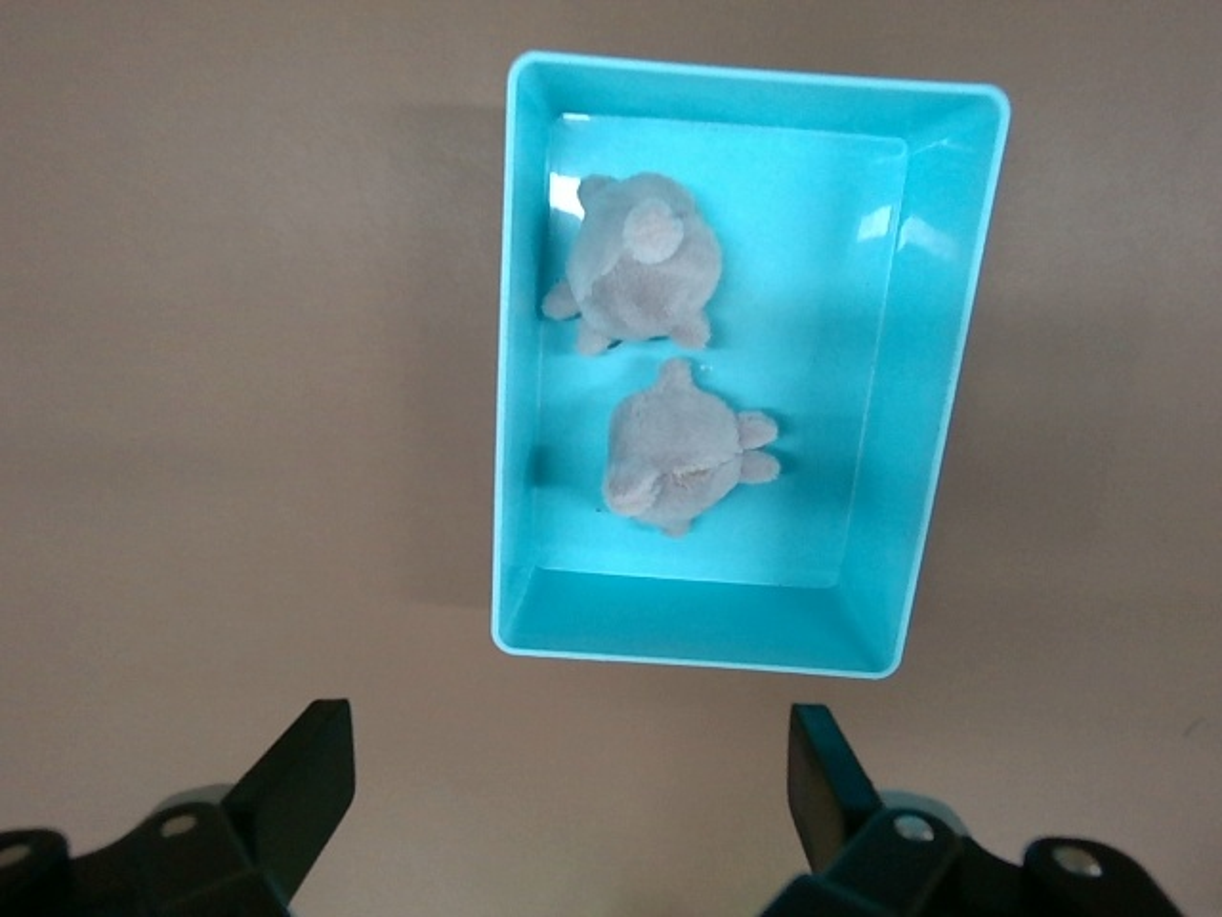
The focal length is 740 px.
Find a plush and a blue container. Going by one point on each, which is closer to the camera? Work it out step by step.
Plush: pixel (642, 272), depth: about 39.7 cm
Blue container: pixel (842, 190), depth: about 45.8 cm
Depths: 39.7 < 45.8
Closer to the camera: plush
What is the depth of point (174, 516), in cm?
52.1
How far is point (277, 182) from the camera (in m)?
0.458
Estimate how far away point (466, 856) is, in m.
0.602
